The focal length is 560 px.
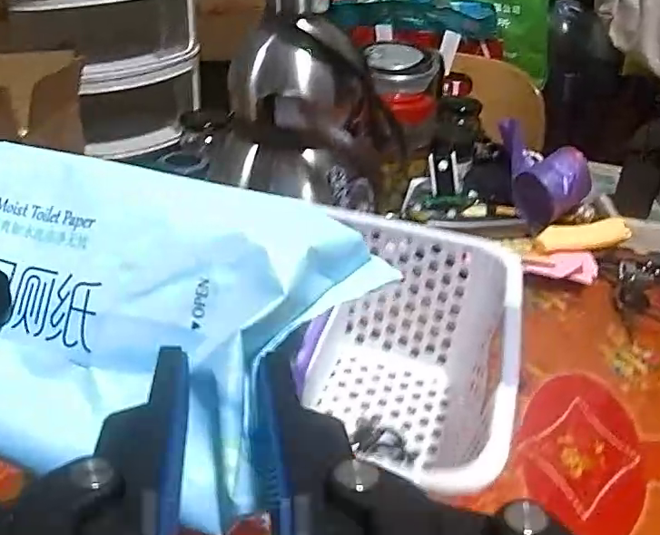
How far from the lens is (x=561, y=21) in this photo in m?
0.984

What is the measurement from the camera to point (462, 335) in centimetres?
41.3

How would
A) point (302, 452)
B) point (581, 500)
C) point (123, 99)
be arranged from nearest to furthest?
point (302, 452) < point (581, 500) < point (123, 99)

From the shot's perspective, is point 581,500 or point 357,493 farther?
point 581,500

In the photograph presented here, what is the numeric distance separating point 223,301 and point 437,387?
331mm

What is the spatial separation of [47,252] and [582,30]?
1136 millimetres

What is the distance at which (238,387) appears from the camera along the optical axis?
119 mm

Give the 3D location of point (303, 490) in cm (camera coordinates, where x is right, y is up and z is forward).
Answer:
(-0.3, -3.4, 8.0)

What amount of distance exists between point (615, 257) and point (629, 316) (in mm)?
97

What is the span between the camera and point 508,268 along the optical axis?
359 mm

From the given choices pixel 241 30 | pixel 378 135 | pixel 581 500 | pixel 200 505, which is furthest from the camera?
pixel 241 30

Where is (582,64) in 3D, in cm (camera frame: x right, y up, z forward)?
(53.3, 39.1, 100.3)

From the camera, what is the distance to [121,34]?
1.807 ft

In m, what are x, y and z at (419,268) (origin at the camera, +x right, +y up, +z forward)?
(0.067, -0.002, 0.408)

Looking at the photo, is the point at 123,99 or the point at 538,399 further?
the point at 123,99

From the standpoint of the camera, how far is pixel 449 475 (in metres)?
0.226

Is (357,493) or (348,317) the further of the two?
(348,317)

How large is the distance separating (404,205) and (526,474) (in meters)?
0.322

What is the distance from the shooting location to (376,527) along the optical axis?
0.072 metres

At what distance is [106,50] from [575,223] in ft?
1.894

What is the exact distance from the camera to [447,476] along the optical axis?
8.91 inches

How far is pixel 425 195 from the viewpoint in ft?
1.981

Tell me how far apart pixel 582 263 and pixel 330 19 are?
352 millimetres
